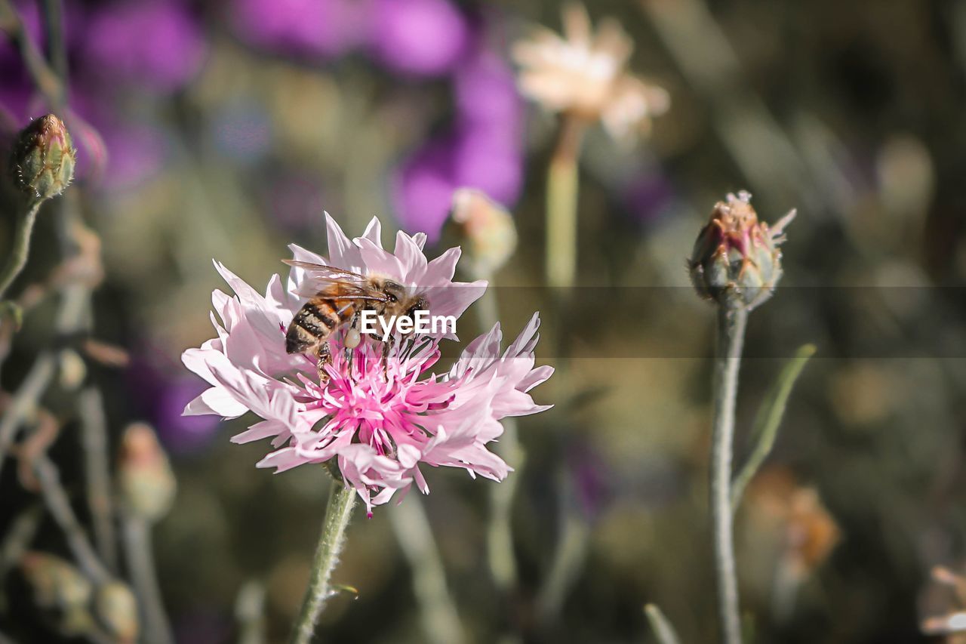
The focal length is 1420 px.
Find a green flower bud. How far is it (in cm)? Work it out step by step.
Position in the image: (737, 254)
Endpoints: (727, 306), (749, 195)
Size in the image = √((749 − 727)² + (306 − 195)²) = 113 px
Real size ≈ 1.1 cm
Depth = focal length × real size / size in the image = 1420 × 1.1 / 113 = 13.8 cm
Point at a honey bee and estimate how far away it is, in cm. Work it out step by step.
Position in the image: (342, 309)
Endpoints: (286, 331), (421, 294)
Size in the image = √((421 − 286)² + (331 − 294)²) = 140 px
Real size ≈ 1.4 cm
Depth = focal length × real size / size in the image = 1420 × 1.4 / 140 = 14.2 cm
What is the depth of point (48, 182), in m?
0.134
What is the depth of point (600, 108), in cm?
20.8
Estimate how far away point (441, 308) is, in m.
0.142
